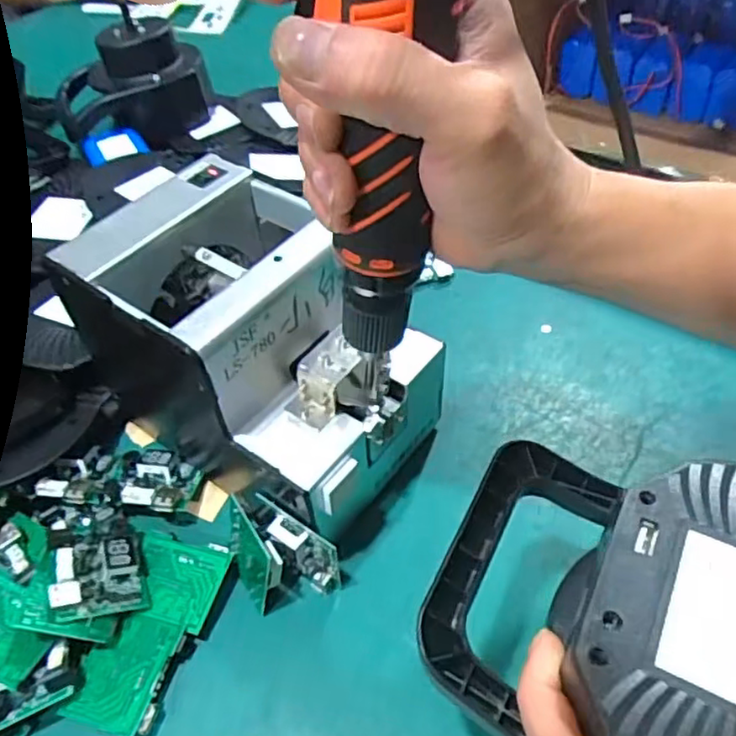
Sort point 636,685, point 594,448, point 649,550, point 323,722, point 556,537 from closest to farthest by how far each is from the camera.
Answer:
1. point 636,685
2. point 649,550
3. point 323,722
4. point 556,537
5. point 594,448

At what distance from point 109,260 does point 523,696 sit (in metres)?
0.28

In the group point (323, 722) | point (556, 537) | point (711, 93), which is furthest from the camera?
point (711, 93)

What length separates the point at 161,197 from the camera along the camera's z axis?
14.77 inches

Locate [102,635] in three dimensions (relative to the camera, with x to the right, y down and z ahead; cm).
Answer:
(-13.7, 13.7, 33.4)

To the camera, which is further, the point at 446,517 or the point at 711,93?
the point at 711,93

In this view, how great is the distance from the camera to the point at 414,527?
0.39 meters

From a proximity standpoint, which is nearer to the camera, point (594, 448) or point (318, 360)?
point (318, 360)

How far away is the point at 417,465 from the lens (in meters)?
0.42

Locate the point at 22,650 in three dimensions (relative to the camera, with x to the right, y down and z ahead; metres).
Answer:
(-0.175, 0.143, 0.330)

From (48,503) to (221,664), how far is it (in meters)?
0.15

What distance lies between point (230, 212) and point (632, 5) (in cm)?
54.0

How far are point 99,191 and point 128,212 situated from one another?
25.0 centimetres

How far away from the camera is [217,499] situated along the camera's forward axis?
412mm

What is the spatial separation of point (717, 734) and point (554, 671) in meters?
0.05

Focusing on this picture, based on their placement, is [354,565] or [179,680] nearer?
[179,680]

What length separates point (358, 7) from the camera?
0.637ft

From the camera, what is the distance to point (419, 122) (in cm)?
19.6

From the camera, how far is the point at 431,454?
42.6cm

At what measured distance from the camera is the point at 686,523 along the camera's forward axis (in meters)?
0.24

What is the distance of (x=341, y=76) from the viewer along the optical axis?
18.9 cm

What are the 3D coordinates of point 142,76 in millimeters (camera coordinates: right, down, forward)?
(-239, -309, 690)
